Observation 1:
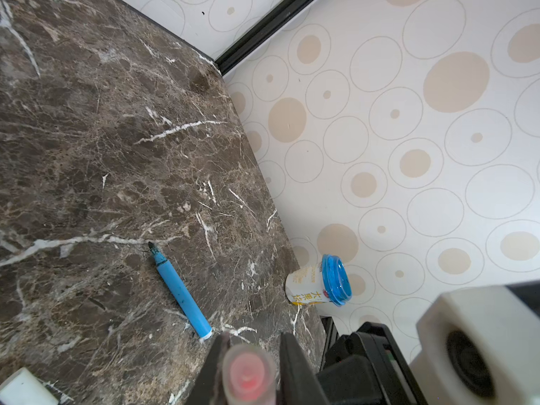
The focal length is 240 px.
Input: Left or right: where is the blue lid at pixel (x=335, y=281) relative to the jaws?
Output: right
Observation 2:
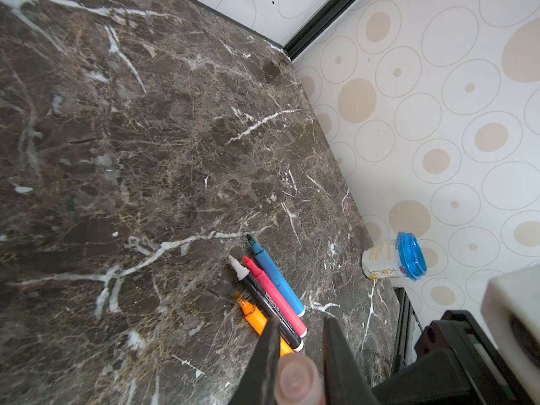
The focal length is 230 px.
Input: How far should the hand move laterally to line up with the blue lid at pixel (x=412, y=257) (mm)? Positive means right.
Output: +217
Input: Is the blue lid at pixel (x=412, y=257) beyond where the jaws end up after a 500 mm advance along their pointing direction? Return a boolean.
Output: false
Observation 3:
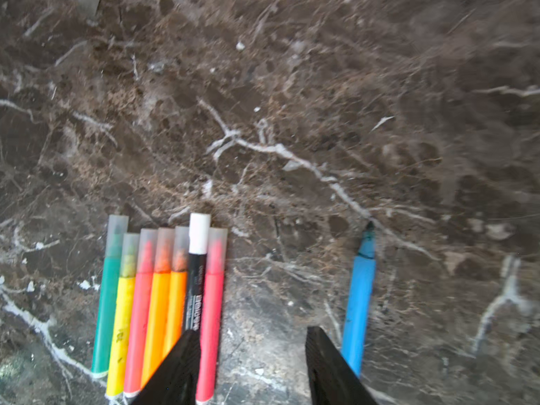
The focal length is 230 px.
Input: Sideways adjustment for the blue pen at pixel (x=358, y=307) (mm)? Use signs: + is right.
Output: +76
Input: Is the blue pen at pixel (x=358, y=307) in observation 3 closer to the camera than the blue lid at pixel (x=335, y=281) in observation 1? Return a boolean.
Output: true
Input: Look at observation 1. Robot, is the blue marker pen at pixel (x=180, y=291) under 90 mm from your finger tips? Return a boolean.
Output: false
